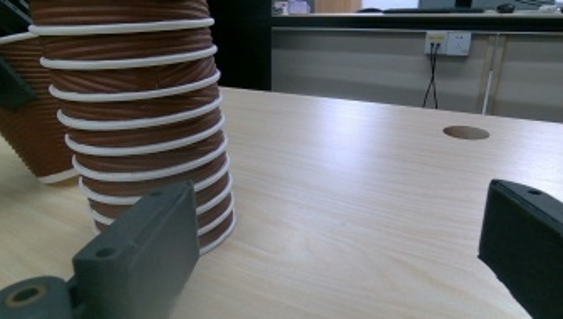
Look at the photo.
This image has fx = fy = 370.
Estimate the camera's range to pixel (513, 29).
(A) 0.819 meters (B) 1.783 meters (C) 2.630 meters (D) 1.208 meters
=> (D) 1.208 meters
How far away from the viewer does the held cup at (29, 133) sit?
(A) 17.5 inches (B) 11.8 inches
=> (B) 11.8 inches
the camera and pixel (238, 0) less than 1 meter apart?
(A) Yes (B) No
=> (B) No
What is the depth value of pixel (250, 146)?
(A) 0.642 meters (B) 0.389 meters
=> (B) 0.389 meters
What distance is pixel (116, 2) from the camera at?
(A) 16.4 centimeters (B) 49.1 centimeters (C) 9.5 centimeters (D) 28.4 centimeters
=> (A) 16.4 centimeters
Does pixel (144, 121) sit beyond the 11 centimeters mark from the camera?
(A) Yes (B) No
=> (A) Yes
